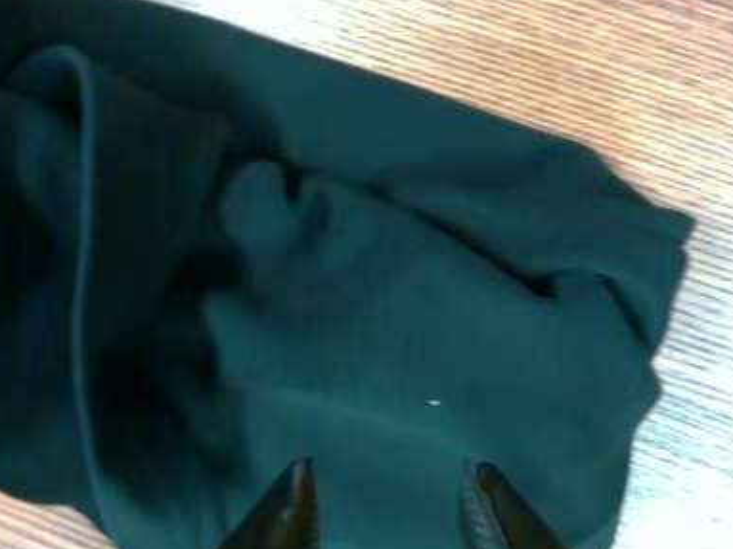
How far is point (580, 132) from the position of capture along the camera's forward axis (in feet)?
0.564

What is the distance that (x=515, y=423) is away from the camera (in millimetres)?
147

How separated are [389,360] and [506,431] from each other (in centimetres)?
3.3

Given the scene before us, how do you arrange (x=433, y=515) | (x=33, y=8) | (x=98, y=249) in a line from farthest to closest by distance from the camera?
(x=33, y=8)
(x=433, y=515)
(x=98, y=249)

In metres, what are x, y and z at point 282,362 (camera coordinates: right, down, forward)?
(-0.020, 0.022, 0.155)

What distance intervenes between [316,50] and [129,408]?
0.111m

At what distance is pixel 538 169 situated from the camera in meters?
0.171

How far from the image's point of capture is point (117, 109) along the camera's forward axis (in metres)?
0.138

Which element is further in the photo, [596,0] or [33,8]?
[33,8]

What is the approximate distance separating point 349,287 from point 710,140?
10.8 centimetres

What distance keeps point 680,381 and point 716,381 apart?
11 mm

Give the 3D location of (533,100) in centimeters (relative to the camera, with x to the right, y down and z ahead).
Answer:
(4.7, -4.9, 17.2)

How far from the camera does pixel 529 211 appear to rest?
15.4 centimetres

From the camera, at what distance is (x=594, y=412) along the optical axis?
14.4cm

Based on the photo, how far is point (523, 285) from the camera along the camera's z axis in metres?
0.148

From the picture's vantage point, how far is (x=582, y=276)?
0.474 ft

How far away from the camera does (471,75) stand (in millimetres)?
174

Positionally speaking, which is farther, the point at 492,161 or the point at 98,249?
the point at 492,161

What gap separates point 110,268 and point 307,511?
8.3 cm

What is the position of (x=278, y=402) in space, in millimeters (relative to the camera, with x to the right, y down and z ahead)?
(-22, 32, 157)

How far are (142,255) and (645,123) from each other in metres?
0.137

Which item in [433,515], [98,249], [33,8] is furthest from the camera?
[33,8]
